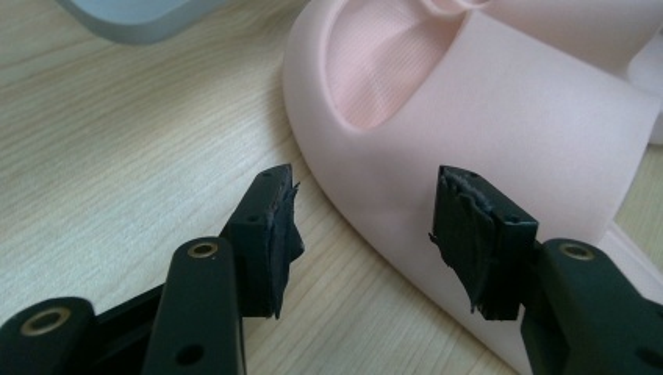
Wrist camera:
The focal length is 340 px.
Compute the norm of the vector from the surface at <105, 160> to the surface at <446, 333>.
0.160m
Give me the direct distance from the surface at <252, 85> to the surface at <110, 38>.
0.061m
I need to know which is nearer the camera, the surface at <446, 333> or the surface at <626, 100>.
The surface at <626, 100>
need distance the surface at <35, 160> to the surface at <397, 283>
0.150m
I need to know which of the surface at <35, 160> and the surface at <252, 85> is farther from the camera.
The surface at <252, 85>
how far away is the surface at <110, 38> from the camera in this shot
0.142m
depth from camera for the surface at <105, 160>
0.129m
